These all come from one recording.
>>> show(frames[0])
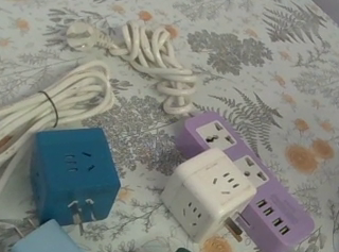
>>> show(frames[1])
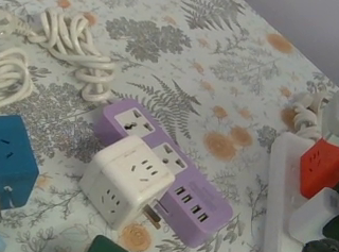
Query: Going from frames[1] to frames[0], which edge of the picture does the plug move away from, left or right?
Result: left
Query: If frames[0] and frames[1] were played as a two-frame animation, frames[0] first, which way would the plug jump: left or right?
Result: left
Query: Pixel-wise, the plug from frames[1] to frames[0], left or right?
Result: right
